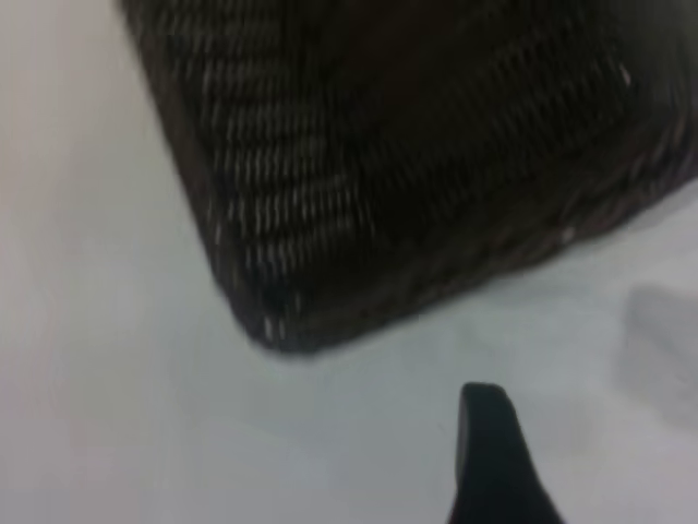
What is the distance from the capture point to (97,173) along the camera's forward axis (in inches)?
17.16

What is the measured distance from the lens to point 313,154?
32.1 cm

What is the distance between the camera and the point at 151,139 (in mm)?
415

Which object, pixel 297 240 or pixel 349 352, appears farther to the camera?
pixel 349 352

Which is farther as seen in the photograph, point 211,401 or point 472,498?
point 211,401

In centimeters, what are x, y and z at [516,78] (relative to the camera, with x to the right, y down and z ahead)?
(8.0, -8.7, 30.7)

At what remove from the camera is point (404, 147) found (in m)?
0.331

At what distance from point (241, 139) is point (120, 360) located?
20.9 cm

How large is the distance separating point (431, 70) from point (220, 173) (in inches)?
4.77

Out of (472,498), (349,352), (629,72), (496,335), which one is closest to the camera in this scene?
(472,498)

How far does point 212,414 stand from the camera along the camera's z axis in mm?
398

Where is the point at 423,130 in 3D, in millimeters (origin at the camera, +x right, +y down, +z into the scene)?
(40, -68, 327)

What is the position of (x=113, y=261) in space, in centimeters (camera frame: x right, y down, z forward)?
(-14.8, -0.4, 43.1)

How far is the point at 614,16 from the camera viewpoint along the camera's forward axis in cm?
28.5

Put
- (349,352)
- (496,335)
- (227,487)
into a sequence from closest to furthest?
1. (496,335)
2. (349,352)
3. (227,487)

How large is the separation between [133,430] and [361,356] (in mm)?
173

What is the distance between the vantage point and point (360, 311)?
249 millimetres

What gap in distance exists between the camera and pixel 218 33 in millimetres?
301

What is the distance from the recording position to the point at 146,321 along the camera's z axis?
421mm

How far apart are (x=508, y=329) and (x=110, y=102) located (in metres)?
0.289

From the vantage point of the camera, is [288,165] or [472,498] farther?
[288,165]

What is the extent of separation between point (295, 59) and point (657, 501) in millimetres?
264

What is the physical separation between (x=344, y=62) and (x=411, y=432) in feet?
0.634
